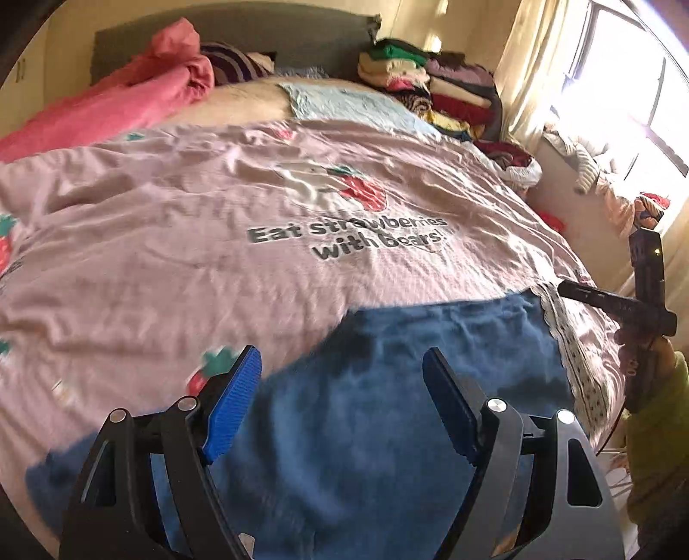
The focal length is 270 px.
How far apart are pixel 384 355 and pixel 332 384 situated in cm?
4.4

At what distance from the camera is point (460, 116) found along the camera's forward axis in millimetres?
1385

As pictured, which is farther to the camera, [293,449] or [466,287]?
[466,287]

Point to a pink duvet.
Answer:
(129, 104)

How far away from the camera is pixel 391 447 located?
0.461ft

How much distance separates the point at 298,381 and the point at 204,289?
109 millimetres

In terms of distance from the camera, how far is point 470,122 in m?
1.41

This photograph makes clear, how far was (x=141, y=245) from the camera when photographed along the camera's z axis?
0.666ft

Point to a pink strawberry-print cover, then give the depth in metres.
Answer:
(267, 242), 0.243 metres

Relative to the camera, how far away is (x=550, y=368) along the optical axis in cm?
20.4

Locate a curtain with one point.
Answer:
(532,61)

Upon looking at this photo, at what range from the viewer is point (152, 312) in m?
0.17

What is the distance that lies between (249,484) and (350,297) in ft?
0.53

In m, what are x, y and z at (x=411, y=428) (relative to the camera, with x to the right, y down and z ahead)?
(0.045, 0.094, 0.149)

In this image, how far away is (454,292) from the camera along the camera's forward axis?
257 millimetres

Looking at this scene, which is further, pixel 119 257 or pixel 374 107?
pixel 374 107

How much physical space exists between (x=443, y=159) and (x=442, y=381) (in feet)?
1.95

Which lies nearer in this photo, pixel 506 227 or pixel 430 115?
pixel 506 227

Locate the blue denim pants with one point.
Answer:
[387,413]

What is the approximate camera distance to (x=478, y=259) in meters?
0.31

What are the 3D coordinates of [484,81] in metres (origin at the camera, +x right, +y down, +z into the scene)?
(0.998, -1.420, 1.236)
